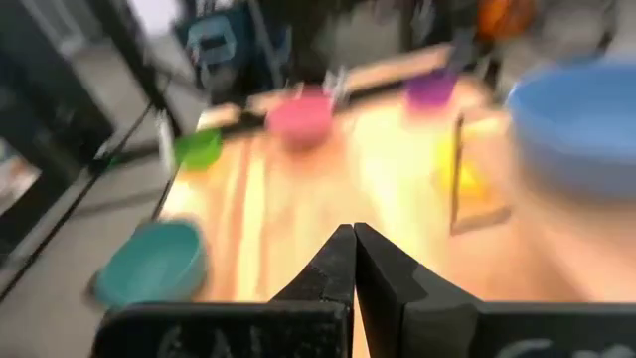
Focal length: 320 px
need width of the green bowl at pixel (197, 147)
Roughly is fine. Write numbers in words.
Answer:
One hundred nine millimetres.
Estimate the distance from the camera to the blue bowl at pixel (153, 271). Roughly is fine. Write numbers in words.
Answer:
Five hundred millimetres.
